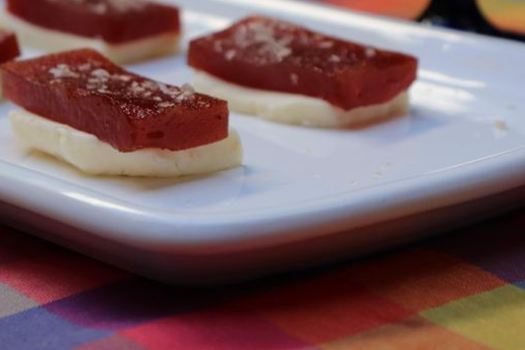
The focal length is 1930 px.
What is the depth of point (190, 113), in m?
0.452
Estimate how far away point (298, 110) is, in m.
0.501
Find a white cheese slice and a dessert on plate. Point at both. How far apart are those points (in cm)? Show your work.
White cheese slice: at (116, 159), depth ≈ 45.0 cm
Dessert on plate: at (116, 118), depth ≈ 44.8 cm
Difference across the image ≈ 1.0 cm
Depth difference = 45.0 − 44.8 = 0.2 cm
Total distance = √(difference across the image² + depth difference²) = √(1.0² + 0.2²) = 1.0 cm
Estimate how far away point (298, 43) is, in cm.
52.0
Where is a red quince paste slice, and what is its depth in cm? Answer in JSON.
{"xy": [302, 63], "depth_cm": 50.7}
